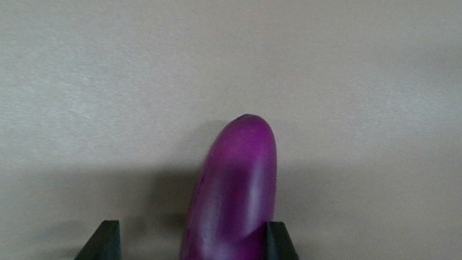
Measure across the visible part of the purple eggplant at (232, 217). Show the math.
Physical span ≈ 3.3 cm
Endpoints: (188, 213), (266, 221)
Span in pixels = √((266 − 188)² + (221 − 213)²) = 78 px
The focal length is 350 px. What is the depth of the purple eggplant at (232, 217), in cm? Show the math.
Depth = focal length × physical span ÷ span in pixels = 350 × 3.3 ÷ 78 = 14.8 cm
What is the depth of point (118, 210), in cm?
17.3
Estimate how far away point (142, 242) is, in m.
0.173
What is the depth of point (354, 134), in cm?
20.7
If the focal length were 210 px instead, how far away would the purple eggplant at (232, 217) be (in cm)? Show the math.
Depth = focal length × physical span ÷ span in pixels = 210 × 3.3 ÷ 78 = 8.9 cm
